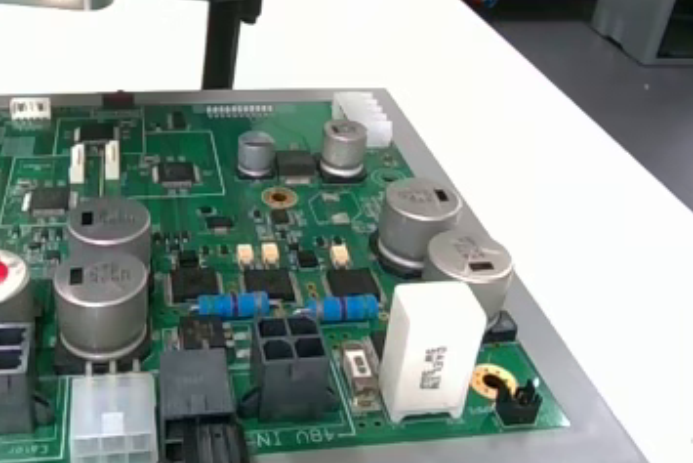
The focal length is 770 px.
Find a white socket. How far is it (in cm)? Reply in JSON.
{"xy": [112, 419], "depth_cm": 12.8}
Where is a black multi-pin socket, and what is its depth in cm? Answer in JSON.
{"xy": [289, 360], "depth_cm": 13.4}
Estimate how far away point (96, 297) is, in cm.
14.2
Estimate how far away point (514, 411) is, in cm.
13.7
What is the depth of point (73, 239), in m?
0.158
